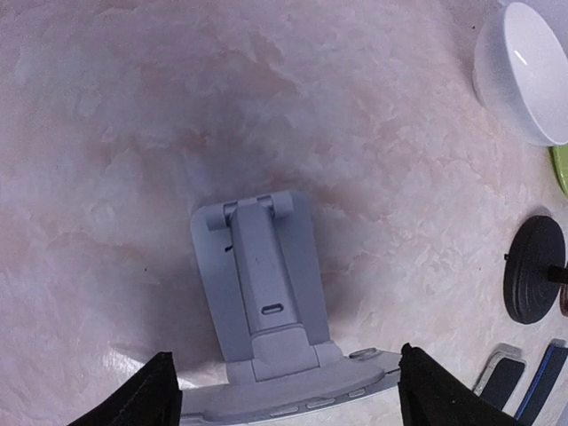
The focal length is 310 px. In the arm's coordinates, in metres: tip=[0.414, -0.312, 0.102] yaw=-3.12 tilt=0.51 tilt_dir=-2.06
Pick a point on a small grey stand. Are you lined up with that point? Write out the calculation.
Small grey stand: pixel (263, 281)
Where the gripper would land: (246, 296)
Offset right in the picture: about 0.000 m
Offset up in the picture: about 0.021 m
Picture right, in the arm's axes = (cos(yaw), sin(yaw)) = (cos(-3.12), sin(-3.12)) = (-1.000, -0.022)
Picture up, in the arm's axes = (-sin(yaw), cos(yaw)) = (0.022, -1.000)
Move = offset right * picture right + offset up * picture up = 0.000 * (-1.000, -0.022) + 0.021 * (0.022, -1.000) = (0.000, -0.021) m
New position = tip + move = (0.414, -0.312) + (0.000, -0.021) = (0.414, -0.333) m
Length of the move = sqrt(0.000^2 + (-0.021)^2) = 0.021 m
Lined up (within 0.02 m)? 0.021 >= 0.02, so no
